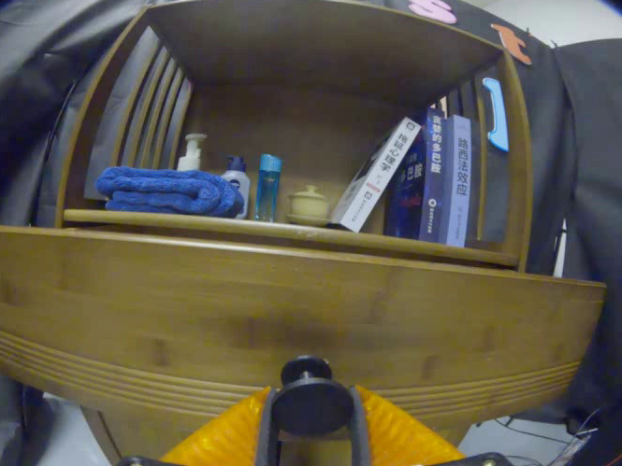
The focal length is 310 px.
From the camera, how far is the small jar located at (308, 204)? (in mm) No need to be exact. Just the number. 542
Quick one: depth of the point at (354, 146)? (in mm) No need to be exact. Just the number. 675
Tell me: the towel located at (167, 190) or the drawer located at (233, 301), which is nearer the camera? drawer
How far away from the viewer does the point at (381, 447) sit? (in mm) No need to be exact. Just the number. 78
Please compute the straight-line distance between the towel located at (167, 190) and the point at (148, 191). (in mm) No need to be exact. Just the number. 26
